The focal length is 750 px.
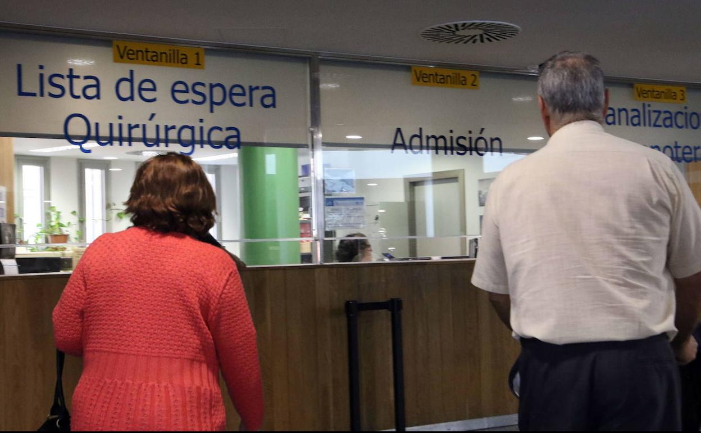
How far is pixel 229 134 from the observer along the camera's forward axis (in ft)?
14.7

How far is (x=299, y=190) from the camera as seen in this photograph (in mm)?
4645

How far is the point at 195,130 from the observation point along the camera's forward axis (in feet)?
14.5

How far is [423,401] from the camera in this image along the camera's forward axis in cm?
479

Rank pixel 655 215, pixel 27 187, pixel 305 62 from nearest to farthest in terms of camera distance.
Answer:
pixel 655 215 → pixel 27 187 → pixel 305 62

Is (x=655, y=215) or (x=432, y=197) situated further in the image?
(x=432, y=197)

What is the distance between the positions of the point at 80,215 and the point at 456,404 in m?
2.60

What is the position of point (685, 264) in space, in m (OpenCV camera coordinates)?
(0.87, 0.12, 1.95)

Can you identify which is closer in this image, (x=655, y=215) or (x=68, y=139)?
(x=655, y=215)

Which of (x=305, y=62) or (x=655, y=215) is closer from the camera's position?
(x=655, y=215)

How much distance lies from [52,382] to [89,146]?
1.28 metres

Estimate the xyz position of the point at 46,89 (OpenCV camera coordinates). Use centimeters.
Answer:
(-165, -69, 409)

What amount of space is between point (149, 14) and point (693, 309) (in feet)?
9.87

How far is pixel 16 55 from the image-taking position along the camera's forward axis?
13.2ft

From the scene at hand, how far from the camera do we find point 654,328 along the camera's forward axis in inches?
72.6

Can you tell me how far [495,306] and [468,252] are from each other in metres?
2.79

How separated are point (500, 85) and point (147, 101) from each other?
2399 mm

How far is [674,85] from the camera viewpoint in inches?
226

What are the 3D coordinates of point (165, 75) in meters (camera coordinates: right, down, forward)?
(-1.06, -0.82, 4.35)

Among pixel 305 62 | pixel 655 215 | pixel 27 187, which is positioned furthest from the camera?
pixel 305 62

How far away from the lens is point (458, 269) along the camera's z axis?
16.2 ft

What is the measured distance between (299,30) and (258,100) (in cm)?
55

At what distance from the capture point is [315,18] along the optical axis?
13.3 feet
